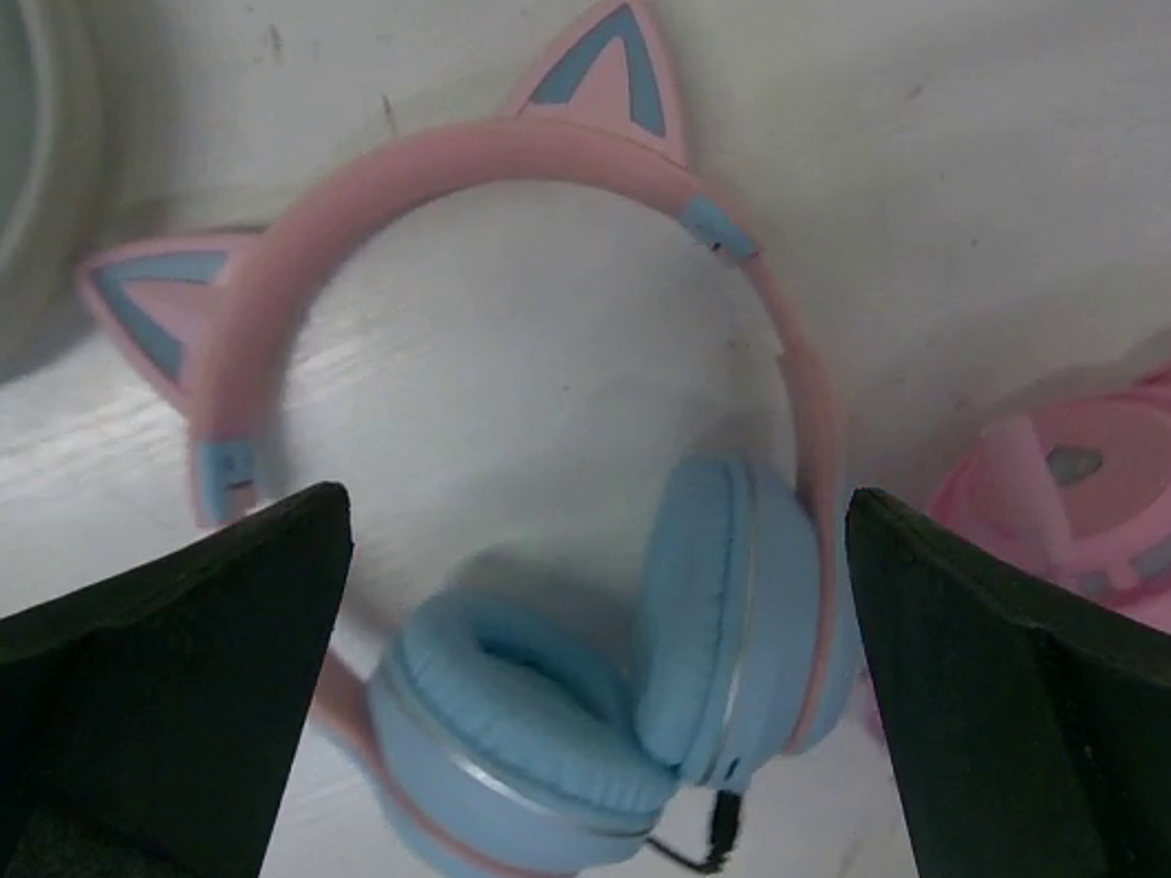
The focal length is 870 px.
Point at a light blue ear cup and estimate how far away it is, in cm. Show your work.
Pixel: (503, 720)
Opposite edges: (390, 651), (649, 831)
Size in pixels = √((649 - 390)² + (831 - 651)²) = 315 px
Physical size ≈ 8.1 cm
Depth = focal length × physical size / size in pixels = 870 × 8.1 / 315 = 22.4 cm
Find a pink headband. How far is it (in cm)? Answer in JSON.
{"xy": [203, 312], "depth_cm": 23.5}
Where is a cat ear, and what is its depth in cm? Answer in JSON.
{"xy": [605, 76], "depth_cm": 23.3}
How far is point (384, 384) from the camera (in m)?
0.263
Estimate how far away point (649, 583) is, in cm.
23.4
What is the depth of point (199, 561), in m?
0.106
